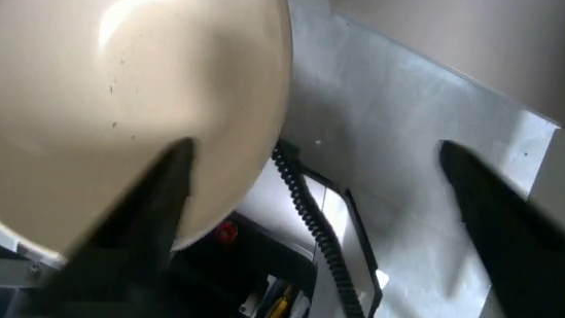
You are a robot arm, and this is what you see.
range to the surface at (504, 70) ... 0.466 meters.
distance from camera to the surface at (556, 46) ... 0.451 meters.
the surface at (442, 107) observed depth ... 0.616 meters.
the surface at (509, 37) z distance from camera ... 0.460 meters.
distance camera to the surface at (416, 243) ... 0.646 meters.
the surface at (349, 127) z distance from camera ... 0.651 meters.
